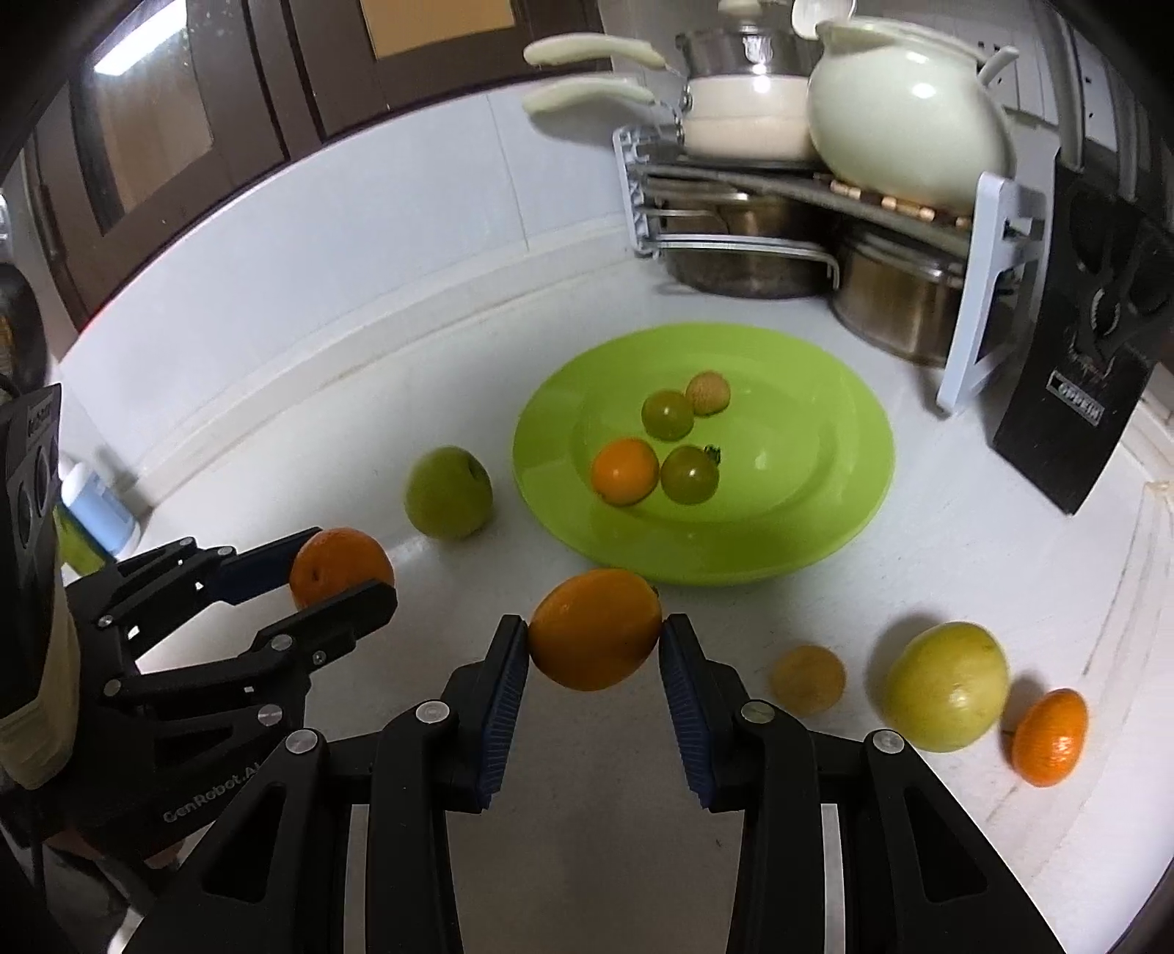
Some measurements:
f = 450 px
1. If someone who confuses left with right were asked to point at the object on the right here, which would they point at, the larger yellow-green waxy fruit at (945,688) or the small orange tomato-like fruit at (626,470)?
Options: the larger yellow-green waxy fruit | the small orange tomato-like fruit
the small orange tomato-like fruit
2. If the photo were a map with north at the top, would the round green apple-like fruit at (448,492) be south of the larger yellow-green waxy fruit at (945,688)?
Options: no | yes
no
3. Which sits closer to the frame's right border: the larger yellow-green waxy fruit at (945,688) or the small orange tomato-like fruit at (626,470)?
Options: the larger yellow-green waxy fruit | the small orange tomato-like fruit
the larger yellow-green waxy fruit
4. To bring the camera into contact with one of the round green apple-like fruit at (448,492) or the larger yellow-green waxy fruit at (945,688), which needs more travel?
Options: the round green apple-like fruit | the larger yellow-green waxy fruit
the round green apple-like fruit
